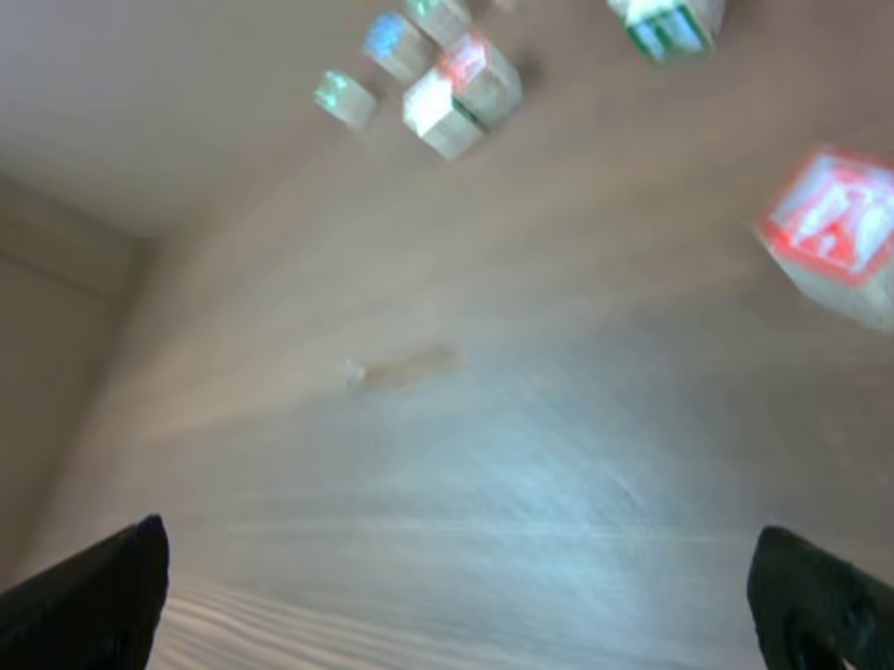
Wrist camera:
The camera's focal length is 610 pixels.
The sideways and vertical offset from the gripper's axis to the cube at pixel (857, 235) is 10 centimeters to the right and 3 centimeters up.
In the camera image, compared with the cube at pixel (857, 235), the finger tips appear lower.
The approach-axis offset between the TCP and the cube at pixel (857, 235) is 8 centimeters.
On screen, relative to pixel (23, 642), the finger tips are higher.
